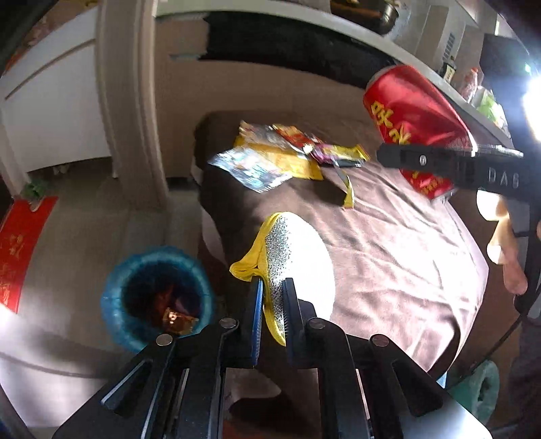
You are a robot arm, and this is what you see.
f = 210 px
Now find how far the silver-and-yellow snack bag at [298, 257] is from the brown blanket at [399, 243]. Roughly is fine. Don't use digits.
eight inches
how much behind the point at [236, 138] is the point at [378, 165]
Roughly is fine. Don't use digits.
two inches
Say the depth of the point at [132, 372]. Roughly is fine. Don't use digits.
two inches
